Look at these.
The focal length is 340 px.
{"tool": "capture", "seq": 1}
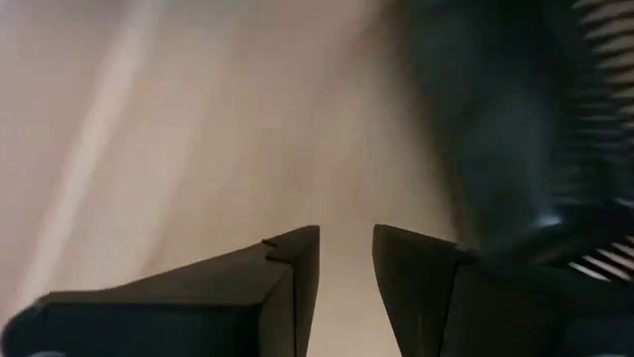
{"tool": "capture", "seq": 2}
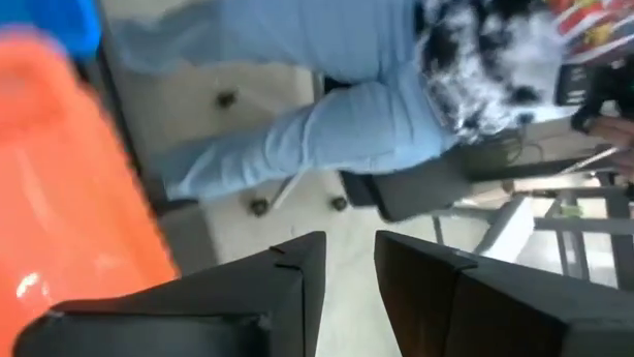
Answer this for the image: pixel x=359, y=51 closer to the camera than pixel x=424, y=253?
no
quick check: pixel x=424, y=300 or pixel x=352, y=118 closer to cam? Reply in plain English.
Comparing pixel x=424, y=300 and pixel x=352, y=118, the smaller distance from the camera belongs to pixel x=424, y=300.
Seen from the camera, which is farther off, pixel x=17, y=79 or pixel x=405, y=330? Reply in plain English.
Given pixel x=17, y=79 and pixel x=405, y=330, the farther one from the lens is pixel x=17, y=79.
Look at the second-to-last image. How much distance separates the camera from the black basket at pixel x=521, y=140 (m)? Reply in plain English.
Measured from the camera, the black basket at pixel x=521, y=140 is 0.14 m away.
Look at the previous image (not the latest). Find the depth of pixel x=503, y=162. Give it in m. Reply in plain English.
The photo places pixel x=503, y=162 at a depth of 0.14 m.
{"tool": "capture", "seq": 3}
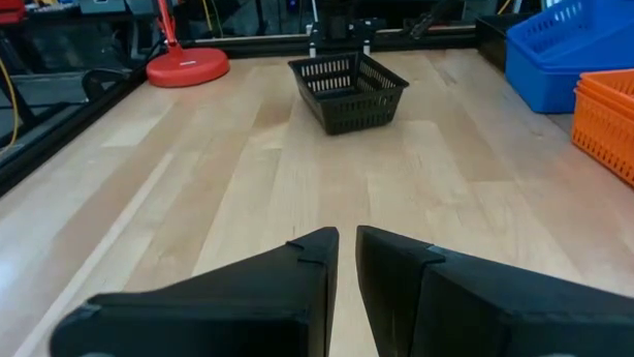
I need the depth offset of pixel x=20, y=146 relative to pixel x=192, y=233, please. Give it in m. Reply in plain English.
The camera's distance to pixel x=20, y=146 is greater than its distance to pixel x=192, y=233 by 0.09 m.
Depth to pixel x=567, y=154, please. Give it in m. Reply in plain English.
From where the picture was taken, pixel x=567, y=154 is about 0.36 m away.
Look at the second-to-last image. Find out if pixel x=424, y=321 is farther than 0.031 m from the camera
yes
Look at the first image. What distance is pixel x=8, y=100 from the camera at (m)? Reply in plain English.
From where the picture was taken, pixel x=8, y=100 is about 0.14 m away.
